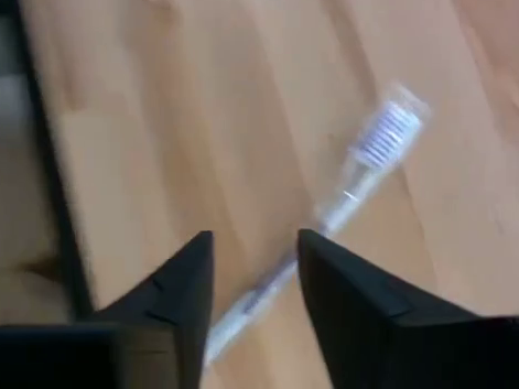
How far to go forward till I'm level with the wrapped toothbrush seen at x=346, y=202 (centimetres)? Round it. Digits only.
7
